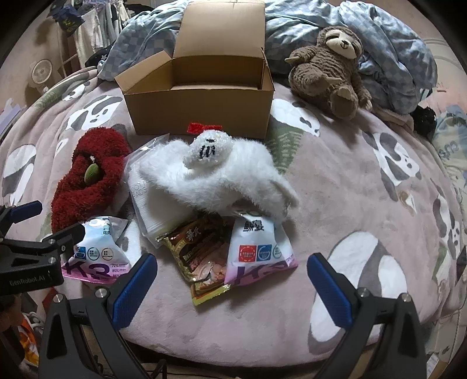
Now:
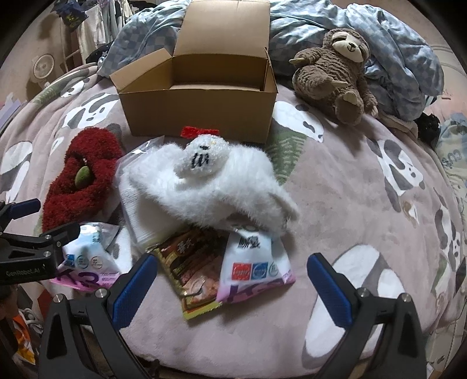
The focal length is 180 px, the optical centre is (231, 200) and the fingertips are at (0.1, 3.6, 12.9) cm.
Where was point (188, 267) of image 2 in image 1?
[196, 254]
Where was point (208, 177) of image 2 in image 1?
[215, 167]
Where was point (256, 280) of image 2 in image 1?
[262, 262]
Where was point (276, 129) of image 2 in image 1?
[275, 125]
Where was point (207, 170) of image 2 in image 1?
[213, 160]
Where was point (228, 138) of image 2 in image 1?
[231, 134]
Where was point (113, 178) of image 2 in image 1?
[121, 174]
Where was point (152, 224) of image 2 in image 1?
[162, 214]
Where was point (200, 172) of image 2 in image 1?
[208, 163]
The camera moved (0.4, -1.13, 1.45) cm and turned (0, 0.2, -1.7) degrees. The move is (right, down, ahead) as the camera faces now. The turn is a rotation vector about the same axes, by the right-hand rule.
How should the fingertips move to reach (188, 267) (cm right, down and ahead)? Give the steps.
Match in image 1: (196, 254)
Lens distortion: too large to triangulate
Depth ~ 17.1 cm
Right of the camera ~ -4.4 cm
Down from the camera ~ 6.9 cm
Offset = (right, down, depth) - fingertips = (-4.4, 6.9, 17.1) - (0.1, 3.6, 12.9) = (-4.5, 3.3, 4.2) cm
Between the fingers? no
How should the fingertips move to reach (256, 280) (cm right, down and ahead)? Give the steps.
Match in image 1: (262, 262)
Lens distortion: too large to triangulate
Depth ~ 14.5 cm
Right of the camera ~ 2.2 cm
Down from the camera ~ 7.0 cm
Offset = (right, down, depth) - fingertips = (2.2, 7.0, 14.5) - (0.1, 3.6, 12.9) = (2.1, 3.4, 1.6) cm
Between the fingers? no
